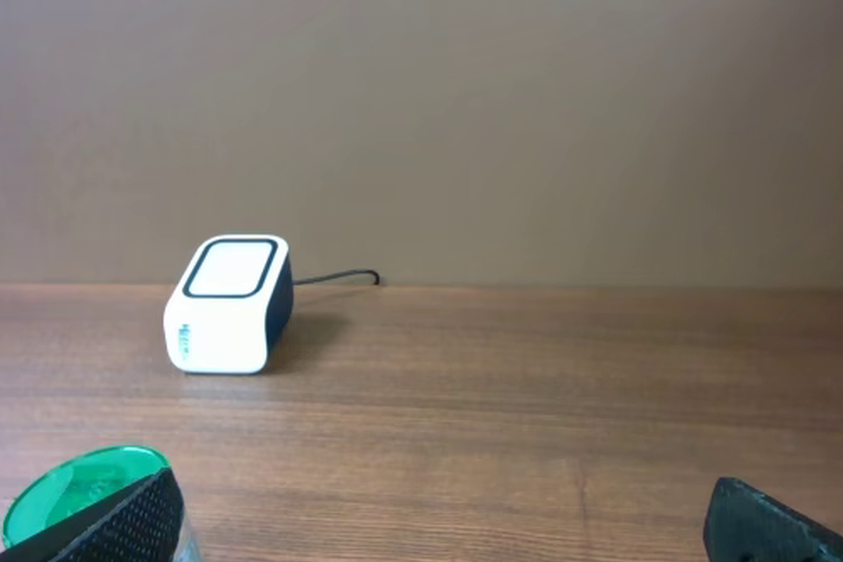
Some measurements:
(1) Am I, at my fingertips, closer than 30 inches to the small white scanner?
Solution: yep
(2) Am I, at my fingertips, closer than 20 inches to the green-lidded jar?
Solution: yep
